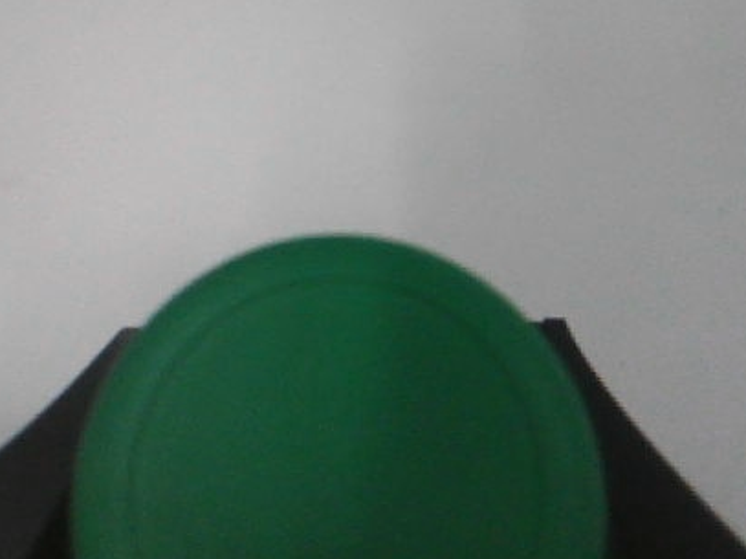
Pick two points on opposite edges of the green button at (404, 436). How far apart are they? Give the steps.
Actual size: about 4.2 cm
Endpoints: (83, 436), (592, 436)
Size in the image = 592 - 83 = 509 px
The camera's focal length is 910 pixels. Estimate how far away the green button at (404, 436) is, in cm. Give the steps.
Depth = focal length * actual size / size in the image = 910 * 4.2 / 509 = 7.5 cm
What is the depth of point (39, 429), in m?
0.089
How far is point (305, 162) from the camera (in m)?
0.166
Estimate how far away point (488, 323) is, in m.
0.080
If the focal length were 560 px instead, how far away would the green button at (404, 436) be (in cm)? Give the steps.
Depth = focal length * actual size / size in the image = 560 * 4.2 / 509 = 4.6 cm
